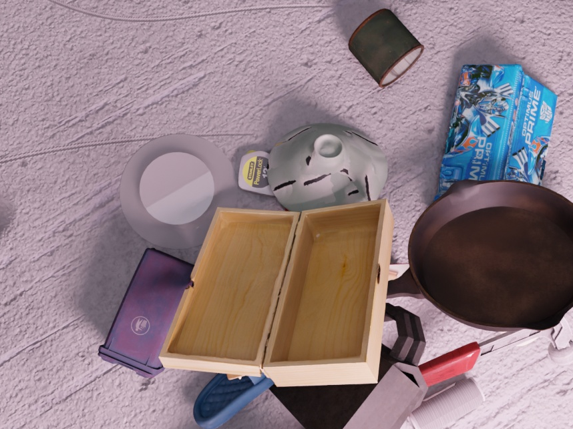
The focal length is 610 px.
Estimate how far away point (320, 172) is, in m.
0.829
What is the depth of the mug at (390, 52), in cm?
91.2
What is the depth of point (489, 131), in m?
0.861
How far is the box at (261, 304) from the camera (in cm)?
76.3
